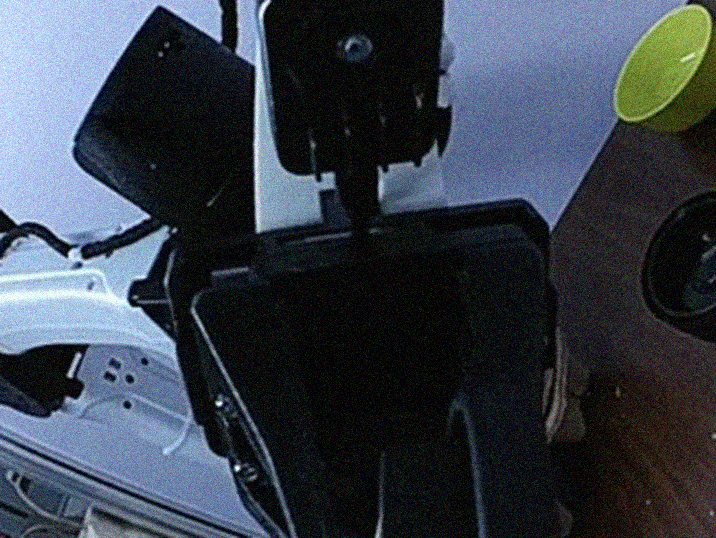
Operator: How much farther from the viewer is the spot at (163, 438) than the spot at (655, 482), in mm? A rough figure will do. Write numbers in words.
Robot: eighty-four millimetres
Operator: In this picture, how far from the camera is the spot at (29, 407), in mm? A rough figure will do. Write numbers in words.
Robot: four hundred seventy-nine millimetres
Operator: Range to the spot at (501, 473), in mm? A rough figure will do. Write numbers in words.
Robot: eighty-six millimetres
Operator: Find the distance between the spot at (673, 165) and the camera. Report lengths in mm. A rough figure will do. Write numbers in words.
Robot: five hundred fifty-eight millimetres
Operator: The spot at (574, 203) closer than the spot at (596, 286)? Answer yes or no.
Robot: no
